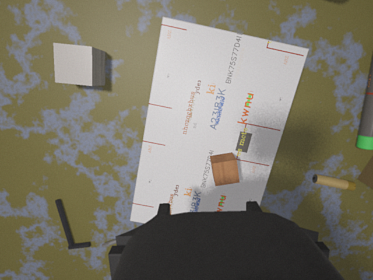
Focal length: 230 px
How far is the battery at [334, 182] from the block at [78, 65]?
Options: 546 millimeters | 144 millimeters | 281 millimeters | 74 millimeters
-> 281 millimeters
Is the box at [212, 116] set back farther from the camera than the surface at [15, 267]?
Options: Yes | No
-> No
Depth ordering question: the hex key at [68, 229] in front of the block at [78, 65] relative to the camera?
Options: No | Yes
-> No
